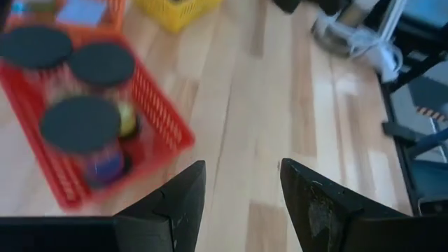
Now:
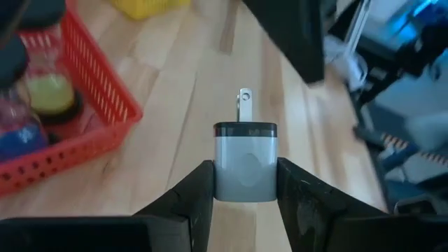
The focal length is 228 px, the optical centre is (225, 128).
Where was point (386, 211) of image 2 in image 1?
[409, 206]
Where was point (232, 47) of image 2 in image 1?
[263, 49]
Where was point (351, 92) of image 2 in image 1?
[382, 84]
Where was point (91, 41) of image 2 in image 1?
[148, 74]
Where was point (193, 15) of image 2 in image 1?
[224, 19]
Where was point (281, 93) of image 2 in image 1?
[310, 93]
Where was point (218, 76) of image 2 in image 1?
[251, 82]
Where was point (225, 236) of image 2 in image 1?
[262, 228]
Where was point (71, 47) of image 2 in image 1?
hidden
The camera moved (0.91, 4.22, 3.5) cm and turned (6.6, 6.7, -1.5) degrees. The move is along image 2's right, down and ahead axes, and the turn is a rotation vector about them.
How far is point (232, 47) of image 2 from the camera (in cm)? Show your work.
Same point in image 1: (263, 49)
Lens distortion: small
With the camera's turn undone = (263, 49) rotated by (-6.6, -6.7, 1.5) degrees = (237, 79)
Shift in y = 79 - 47 = 32 px
Pixels from centre = 79 - 128 = -49 px
Depth = (focal length * move down - pixels from centre * move ahead) / shift = (228 * 4.22 - (-49) * 3.5) / 32 = (962.16 - (-171.5)) / 32 = 1133.66 / 32 = 35.4 cm
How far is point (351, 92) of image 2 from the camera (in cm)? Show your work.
Same point in image 1: (382, 84)
Lens distortion: small
With the camera's turn undone = (382, 84) rotated by (-6.6, -6.7, 1.5) degrees = (344, 116)
Shift in y = 116 - 92 = 24 px
Pixels from centre = 116 - 128 = -12 px
Depth = (focal length * move down - pixels from centre * move ahead) / shift = (228 * 4.22 - (-12) * 3.5) / 24 = (962.16 - (-42)) / 24 = 1004.16 / 24 = 41.8 cm
